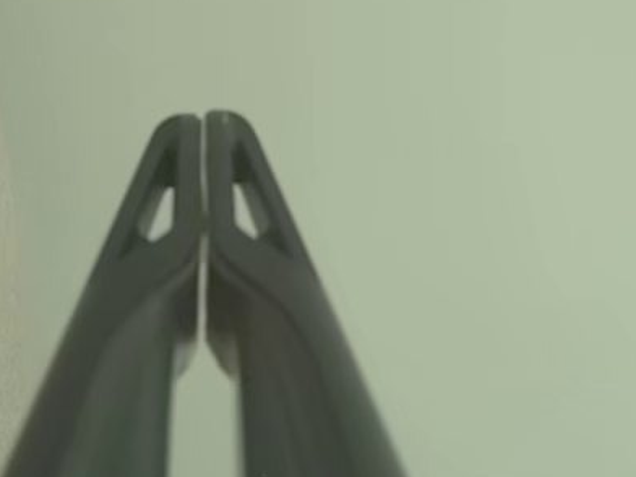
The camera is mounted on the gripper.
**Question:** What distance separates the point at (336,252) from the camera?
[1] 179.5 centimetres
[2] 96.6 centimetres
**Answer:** [2]

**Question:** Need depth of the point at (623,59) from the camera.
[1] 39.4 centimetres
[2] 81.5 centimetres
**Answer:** [2]

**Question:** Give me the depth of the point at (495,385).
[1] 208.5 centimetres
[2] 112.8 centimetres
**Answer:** [2]

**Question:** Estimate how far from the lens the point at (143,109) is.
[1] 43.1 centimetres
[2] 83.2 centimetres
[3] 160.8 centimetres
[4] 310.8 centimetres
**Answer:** [2]

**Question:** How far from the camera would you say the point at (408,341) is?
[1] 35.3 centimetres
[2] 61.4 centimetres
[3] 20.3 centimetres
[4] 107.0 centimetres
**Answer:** [4]

